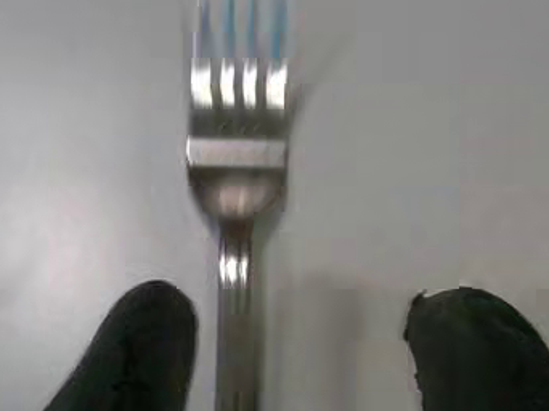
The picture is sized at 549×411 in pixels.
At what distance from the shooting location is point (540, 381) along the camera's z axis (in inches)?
2.79

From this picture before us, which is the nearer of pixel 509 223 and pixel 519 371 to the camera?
pixel 519 371

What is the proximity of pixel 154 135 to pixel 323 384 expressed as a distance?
0.069m

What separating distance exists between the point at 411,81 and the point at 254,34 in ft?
0.132

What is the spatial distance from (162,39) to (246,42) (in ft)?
0.074

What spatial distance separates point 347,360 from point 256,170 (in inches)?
1.76

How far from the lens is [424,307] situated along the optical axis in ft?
0.334

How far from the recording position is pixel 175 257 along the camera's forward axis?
0.450 feet

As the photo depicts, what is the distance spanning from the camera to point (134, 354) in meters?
0.077

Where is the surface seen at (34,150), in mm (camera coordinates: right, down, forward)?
(-55, -13, 149)

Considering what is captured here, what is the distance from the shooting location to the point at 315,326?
0.131m

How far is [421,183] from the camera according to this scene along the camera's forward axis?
149 mm

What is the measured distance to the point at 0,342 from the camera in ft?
0.415

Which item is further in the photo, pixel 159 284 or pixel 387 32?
pixel 387 32

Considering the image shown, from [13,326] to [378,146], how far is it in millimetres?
89

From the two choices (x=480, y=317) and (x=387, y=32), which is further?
(x=387, y=32)

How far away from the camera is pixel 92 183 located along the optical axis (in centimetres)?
14.5

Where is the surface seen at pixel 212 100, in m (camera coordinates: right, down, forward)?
(-0.014, -0.024, 0.150)

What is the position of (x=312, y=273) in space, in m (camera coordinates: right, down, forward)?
(0.008, 0.015, 0.137)

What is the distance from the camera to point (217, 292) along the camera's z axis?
0.129 metres

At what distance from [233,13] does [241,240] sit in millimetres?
63
